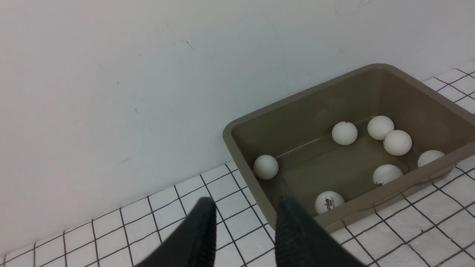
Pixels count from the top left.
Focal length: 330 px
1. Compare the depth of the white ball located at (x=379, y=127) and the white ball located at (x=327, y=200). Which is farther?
the white ball located at (x=379, y=127)
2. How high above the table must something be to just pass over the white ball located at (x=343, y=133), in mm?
approximately 37 millimetres
